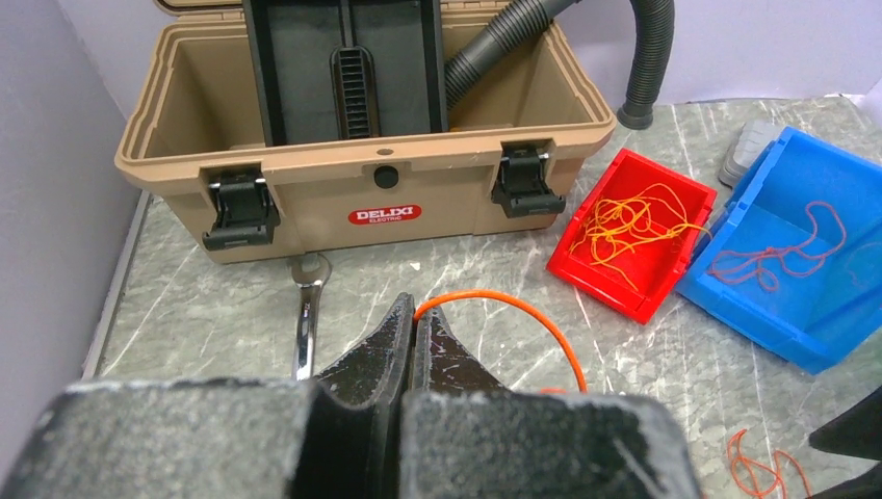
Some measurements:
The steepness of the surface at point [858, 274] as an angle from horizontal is 89°.
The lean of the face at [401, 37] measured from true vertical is 37°.
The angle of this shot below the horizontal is 54°.
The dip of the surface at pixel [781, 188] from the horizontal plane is 88°.
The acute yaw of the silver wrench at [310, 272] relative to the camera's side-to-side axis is 80°.
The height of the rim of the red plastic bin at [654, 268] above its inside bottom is 7.4 centimeters.
